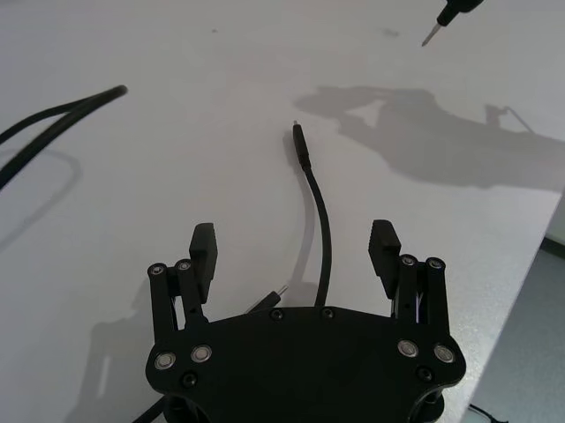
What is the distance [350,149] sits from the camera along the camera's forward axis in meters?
0.28

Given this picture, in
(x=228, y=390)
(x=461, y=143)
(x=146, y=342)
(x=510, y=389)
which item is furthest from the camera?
(x=510, y=389)

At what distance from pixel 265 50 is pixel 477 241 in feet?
0.86

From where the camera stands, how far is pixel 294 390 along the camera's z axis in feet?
0.29

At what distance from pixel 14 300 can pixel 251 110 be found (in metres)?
0.22

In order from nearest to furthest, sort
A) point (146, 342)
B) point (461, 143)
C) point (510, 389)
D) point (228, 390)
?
point (228, 390)
point (146, 342)
point (461, 143)
point (510, 389)

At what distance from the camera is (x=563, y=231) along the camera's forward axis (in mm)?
1162

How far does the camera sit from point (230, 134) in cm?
28.7

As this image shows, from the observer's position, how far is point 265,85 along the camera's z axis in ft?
1.04

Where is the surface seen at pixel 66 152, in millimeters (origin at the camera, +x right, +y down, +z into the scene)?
(-174, -49, 279)

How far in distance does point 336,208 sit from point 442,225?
74 mm

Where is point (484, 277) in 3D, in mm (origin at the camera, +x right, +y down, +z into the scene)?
(128, 41, 218)

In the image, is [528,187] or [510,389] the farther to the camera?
[510,389]

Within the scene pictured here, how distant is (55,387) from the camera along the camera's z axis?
192 millimetres

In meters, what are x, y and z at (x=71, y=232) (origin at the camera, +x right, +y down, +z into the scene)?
(-0.148, 0.014, 0.243)

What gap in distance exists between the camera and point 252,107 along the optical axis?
0.30 m

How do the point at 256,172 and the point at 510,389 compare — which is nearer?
the point at 256,172

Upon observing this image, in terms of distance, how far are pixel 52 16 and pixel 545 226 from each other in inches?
20.30

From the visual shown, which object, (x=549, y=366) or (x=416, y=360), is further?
(x=549, y=366)

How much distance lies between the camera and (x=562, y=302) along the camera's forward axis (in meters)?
1.02

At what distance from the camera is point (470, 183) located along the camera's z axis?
10.20 inches

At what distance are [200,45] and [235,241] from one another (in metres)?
0.23

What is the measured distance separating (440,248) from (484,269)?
1.14 inches
